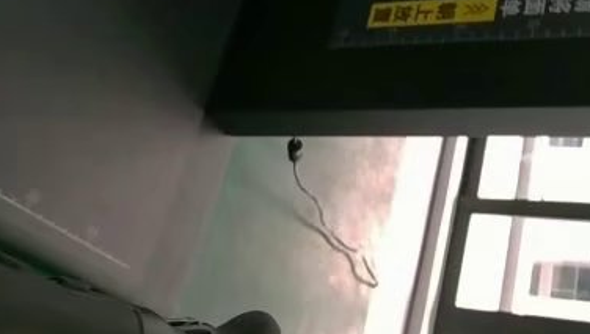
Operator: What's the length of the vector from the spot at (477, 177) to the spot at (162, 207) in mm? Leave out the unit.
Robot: 3327
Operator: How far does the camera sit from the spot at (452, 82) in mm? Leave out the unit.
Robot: 442
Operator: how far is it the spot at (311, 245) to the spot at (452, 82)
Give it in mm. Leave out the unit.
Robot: 343
